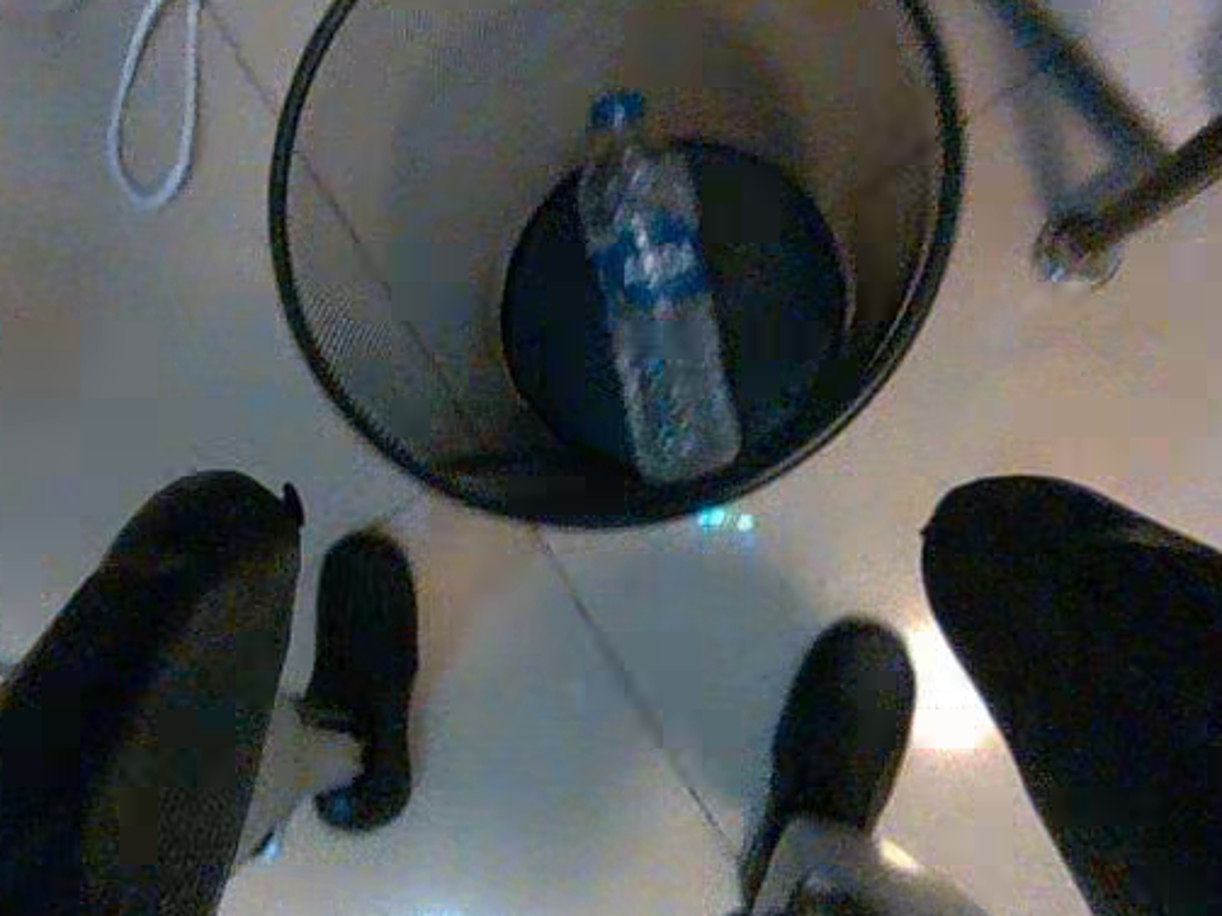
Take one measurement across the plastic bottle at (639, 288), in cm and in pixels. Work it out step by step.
Real size ≈ 5.3 cm
Endpoints: (603, 296), (705, 274)
Size in pixels = √((705 − 603)² + (296 − 274)²) = 104 px
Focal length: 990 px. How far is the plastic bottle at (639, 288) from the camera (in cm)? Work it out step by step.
Depth = focal length × real size / size in pixels = 990 × 5.3 / 104 = 50.5 cm
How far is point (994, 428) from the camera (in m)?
0.543
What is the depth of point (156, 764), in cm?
6.7
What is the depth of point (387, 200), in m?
0.455
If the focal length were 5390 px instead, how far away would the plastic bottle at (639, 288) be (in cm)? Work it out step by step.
Depth = focal length × real size / size in pixels = 5390 × 5.3 / 104 = 274.7 cm
